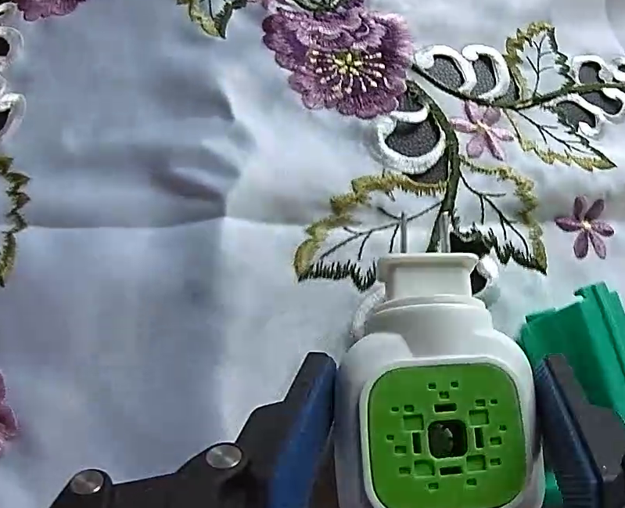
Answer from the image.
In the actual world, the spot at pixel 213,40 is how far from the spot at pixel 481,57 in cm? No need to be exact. 12
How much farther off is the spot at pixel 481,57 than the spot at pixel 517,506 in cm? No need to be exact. 10
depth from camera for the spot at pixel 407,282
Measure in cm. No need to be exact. 13
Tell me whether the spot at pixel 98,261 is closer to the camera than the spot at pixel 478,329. no
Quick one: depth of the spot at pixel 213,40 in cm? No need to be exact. 17
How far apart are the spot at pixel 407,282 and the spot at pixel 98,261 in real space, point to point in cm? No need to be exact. 9
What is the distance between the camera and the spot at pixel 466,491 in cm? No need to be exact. 9
